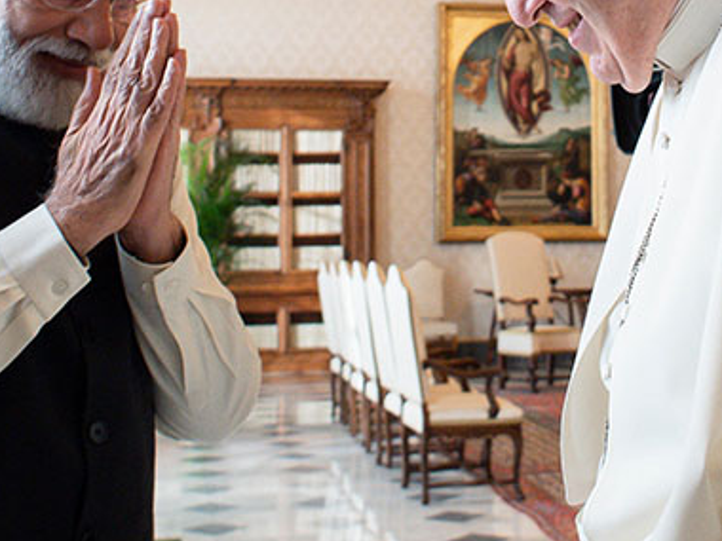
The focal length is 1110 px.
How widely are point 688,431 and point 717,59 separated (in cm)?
50

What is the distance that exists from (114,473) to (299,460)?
6.21m

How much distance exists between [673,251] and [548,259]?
10655 mm

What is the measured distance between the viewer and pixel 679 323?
127 cm

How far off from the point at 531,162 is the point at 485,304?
158cm

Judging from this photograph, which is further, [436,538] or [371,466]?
[371,466]

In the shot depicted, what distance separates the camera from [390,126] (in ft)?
38.0

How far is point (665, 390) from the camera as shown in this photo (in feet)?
4.14

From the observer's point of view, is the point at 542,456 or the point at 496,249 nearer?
the point at 542,456

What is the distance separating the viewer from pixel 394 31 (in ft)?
37.8

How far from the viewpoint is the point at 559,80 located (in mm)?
11971

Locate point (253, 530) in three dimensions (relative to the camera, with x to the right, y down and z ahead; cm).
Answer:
(-56, 131, 584)

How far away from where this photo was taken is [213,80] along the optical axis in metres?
10.7

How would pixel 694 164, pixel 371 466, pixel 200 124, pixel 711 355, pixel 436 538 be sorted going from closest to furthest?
1. pixel 711 355
2. pixel 694 164
3. pixel 436 538
4. pixel 371 466
5. pixel 200 124

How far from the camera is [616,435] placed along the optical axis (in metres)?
1.31

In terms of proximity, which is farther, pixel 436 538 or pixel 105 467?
pixel 436 538

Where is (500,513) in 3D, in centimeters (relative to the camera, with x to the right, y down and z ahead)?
(73, 129, 635)

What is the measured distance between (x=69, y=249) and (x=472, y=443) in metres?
7.49

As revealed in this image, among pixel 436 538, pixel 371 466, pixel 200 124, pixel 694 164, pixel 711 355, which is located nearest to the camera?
pixel 711 355

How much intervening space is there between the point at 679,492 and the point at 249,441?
7217mm

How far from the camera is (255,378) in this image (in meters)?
1.69

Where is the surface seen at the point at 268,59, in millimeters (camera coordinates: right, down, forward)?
(-942, -2156, 11161)

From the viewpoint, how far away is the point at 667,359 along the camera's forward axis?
127cm
